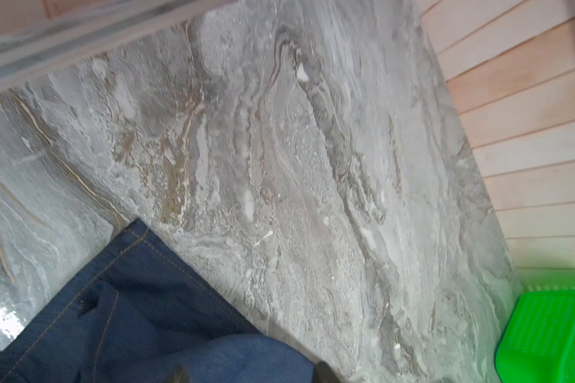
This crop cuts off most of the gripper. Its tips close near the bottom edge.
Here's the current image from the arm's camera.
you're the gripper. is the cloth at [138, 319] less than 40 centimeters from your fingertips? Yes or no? yes
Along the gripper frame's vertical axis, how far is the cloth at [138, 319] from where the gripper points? 9.7 centimeters down
